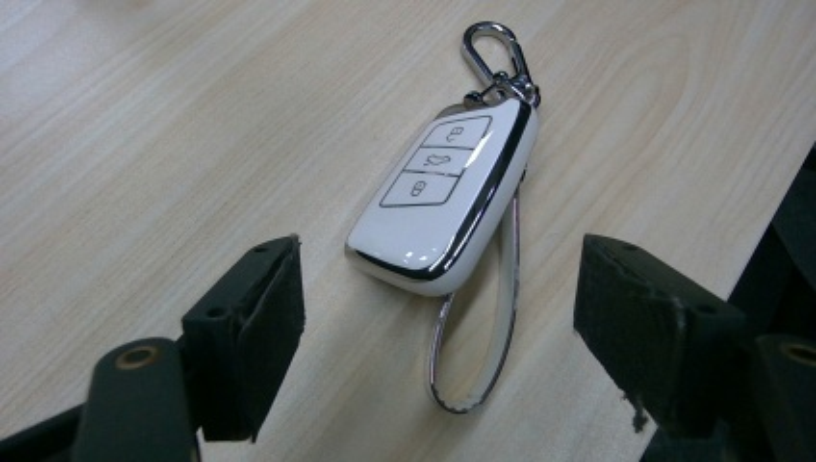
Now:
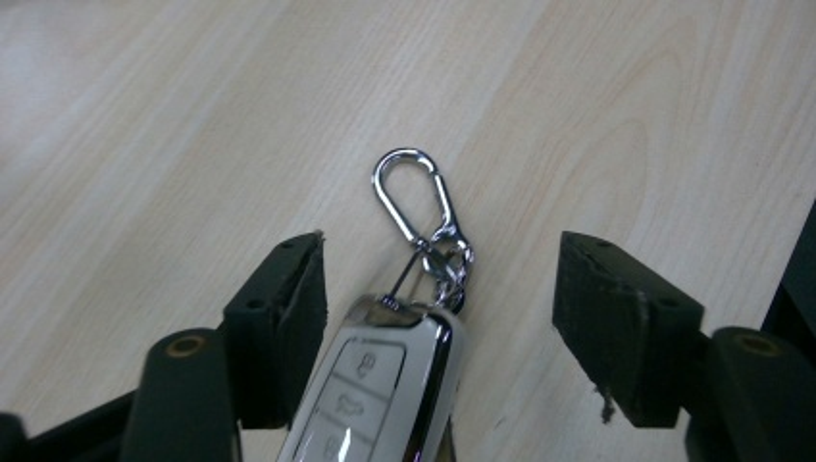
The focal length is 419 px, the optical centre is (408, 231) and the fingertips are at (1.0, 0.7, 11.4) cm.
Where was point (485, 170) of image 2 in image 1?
[553, 51]
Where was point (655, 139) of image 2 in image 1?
[696, 50]
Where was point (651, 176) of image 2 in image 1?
[691, 75]
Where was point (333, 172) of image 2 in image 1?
[431, 33]
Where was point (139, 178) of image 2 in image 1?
[273, 15]
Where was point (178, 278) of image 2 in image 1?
[291, 86]
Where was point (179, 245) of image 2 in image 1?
[297, 65]
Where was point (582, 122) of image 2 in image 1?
[635, 30]
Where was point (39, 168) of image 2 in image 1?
out of view
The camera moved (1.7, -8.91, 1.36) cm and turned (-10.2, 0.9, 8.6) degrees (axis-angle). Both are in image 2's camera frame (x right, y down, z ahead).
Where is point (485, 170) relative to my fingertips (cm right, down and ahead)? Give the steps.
Match in image 1: (553, 51)
Lens distortion: small
With the camera's turn undone = (553, 51) rotated by (10.2, -0.9, -8.6) degrees = (523, -67)
Parallax in y = -67 - 170 = -237 px
Pixels from centre = -67 - 231 = -298 px
Depth = (focal length * move down - pixels from centre * move ahead) / parallax = (419 * (-8.91) - (-298) * 1.36) / (-237) = (-3733.29 - (-405.28)) / (-237) = -3328.01 / (-237) = 14.0 cm
Right of the camera = (x - centre x) * depth / focal length = (485 - 408) * 14.0 / 419 = 2.6 cm
Down from the camera = (y - centre y) * depth / focal length = (170 - 231) * 14.0 / 419 = -2.0 cm
Offset = (right, down, depth) - fingertips = (2.6, -2.0, 14.0) - (1.0, 0.7, 11.4) = (1.6, -2.7, 2.6) cm
Would the fingertips close on that exact spot? no
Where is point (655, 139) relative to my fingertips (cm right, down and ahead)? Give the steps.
Match in image 1: (696, 50)
Lens distortion: small
With the camera's turn undone = (696, 50) rotated by (10.2, -0.9, -8.6) degrees = (679, -91)
Parallax in y = -91 - 139 = -230 px
Pixels from centre = -91 - 231 = -322 px
Depth = (focal length * move down - pixels from centre * move ahead) / parallax = (419 * (-8.91) - (-322) * 1.36) / (-230) = (-3733.29 - (-437.92)) / (-230) = -3295.37 / (-230) = 14.3 cm
Right of the camera = (x - centre x) * depth / focal length = (655 - 408) * 14.3 / 419 = 8.4 cm
Down from the camera = (y - centre y) * depth / focal length = (139 - 231) * 14.3 / 419 = -3.1 cm
Offset = (right, down, depth) - fingertips = (8.4, -3.1, 14.3) - (1.0, 0.7, 11.4) = (7.4, -3.8, 2.9) cm
Would the fingertips close on that exact spot? no
